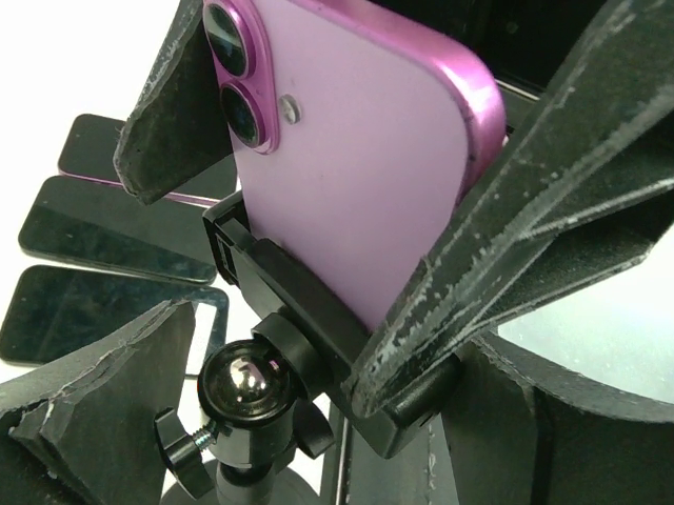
1. the surface at [262, 63] or the surface at [20, 246] nearer to camera
Of the surface at [262, 63] and the surface at [20, 246], the camera is closer to the surface at [262, 63].
2. Is the camera more than 4.7cm away from the surface at [517, 455]?
Yes.
3. Which lies at the greater depth: the surface at [117, 64] or the surface at [181, 82]?
Between the surface at [181, 82] and the surface at [117, 64], the one that lies farther from the camera is the surface at [117, 64].
4. I'm checking: the surface at [403, 421] further than 25cm from the camera?
No.
5. Along the viewing direction, how far away is the surface at [628, 213]? (Unit: cm)
The camera sees the surface at [628, 213] at a depth of 10.1cm.
6. dist the surface at [628, 213] to the surface at [517, 455]? (Unit: cm)
The distance of the surface at [628, 213] from the surface at [517, 455] is about 5.8cm.
7. How far is the surface at [403, 421] located from the surface at [262, 63]? (Unit: cm)
Between the surface at [403, 421] and the surface at [262, 63], the distance is 8.3cm.
